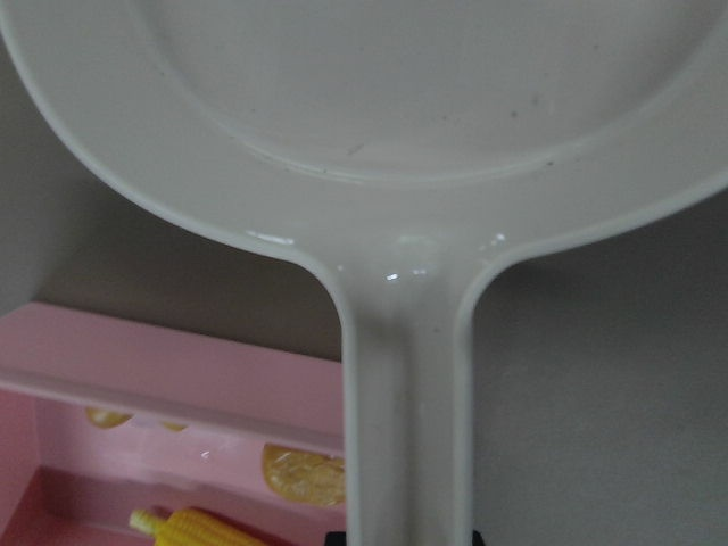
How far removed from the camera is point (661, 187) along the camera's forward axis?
0.127 meters

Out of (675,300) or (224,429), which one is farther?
(675,300)

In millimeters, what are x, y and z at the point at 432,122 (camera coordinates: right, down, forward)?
(23, -51, 175)

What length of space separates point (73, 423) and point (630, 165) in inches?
18.04

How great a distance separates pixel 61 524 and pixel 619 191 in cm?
54.5

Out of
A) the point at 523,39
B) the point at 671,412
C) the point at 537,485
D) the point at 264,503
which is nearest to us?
the point at 523,39

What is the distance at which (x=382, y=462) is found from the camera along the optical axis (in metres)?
0.135

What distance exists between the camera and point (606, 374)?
375 mm

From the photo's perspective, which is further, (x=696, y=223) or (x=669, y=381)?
(x=669, y=381)

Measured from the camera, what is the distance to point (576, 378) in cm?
37.8

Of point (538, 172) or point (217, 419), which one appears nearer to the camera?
point (538, 172)

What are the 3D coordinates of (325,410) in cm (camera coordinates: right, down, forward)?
(-2.4, 8.4, 33.1)

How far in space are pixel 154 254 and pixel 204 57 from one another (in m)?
0.224

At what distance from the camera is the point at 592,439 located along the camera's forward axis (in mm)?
396

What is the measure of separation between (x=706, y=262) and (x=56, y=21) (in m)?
0.365

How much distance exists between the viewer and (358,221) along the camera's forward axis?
15.1cm

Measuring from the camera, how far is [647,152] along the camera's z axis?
142 millimetres

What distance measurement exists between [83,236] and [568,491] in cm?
41.2

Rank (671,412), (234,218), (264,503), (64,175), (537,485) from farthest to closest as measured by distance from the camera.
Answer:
(264,503), (537,485), (671,412), (64,175), (234,218)

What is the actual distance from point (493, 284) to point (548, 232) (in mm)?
230

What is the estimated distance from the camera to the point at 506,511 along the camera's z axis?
431 millimetres

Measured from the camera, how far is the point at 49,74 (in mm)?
140

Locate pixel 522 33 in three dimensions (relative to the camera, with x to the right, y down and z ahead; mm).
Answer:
(52, -80, 173)
